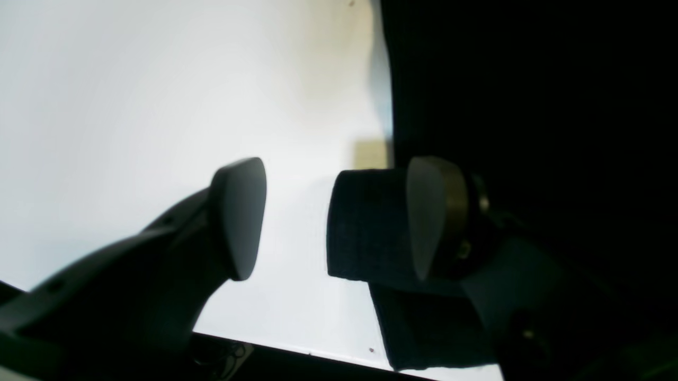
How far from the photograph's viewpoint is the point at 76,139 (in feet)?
0.667

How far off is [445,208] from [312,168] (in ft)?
0.348

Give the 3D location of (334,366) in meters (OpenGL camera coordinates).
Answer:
(-0.006, -0.098, -0.162)

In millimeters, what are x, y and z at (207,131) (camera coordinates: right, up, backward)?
(-87, 39, -181)

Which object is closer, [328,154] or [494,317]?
[494,317]

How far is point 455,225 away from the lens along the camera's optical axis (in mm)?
72

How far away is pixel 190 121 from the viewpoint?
18.4cm

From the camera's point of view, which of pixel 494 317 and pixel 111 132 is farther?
pixel 111 132

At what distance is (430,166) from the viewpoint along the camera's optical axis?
84 mm

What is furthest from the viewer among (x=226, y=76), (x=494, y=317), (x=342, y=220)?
(x=226, y=76)

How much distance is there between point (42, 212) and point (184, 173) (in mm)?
126

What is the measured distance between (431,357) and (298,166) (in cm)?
12.2

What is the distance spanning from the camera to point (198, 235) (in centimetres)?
7.3

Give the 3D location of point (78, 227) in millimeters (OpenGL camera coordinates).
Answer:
(-189, -24, -202)

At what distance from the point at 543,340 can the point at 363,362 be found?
121mm

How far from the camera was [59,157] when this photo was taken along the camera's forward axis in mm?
206

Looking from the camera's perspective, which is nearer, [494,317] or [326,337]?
[494,317]

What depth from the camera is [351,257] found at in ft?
0.433

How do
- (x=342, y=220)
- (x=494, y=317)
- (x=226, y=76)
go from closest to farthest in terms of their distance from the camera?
(x=494, y=317), (x=342, y=220), (x=226, y=76)

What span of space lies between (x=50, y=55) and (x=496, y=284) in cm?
31.9

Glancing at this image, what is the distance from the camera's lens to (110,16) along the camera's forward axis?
19.9 centimetres

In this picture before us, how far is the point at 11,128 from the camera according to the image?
217 millimetres

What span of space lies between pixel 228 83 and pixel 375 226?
13.1 centimetres
